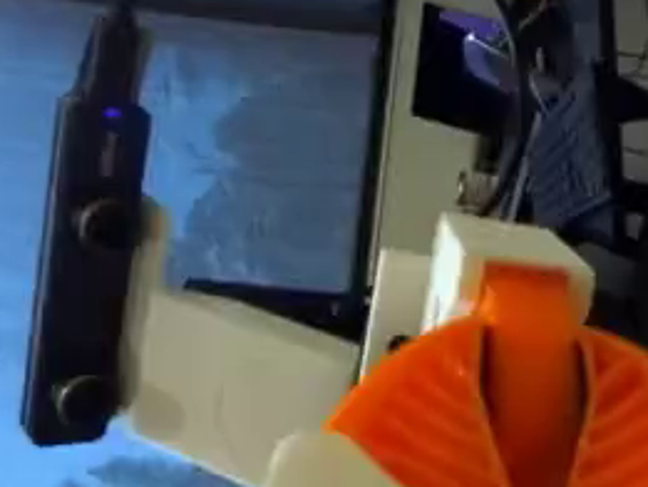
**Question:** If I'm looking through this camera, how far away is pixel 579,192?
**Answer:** Around 87.4 centimeters.

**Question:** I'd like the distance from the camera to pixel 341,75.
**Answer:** Roughly 242.7 centimeters.

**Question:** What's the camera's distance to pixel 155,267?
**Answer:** Around 32.8 centimeters.

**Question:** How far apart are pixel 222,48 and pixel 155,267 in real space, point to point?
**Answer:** 221.2 centimeters or so.

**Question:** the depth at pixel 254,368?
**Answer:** About 31.0 centimeters from the camera.

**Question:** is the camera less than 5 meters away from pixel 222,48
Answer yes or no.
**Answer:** Yes.

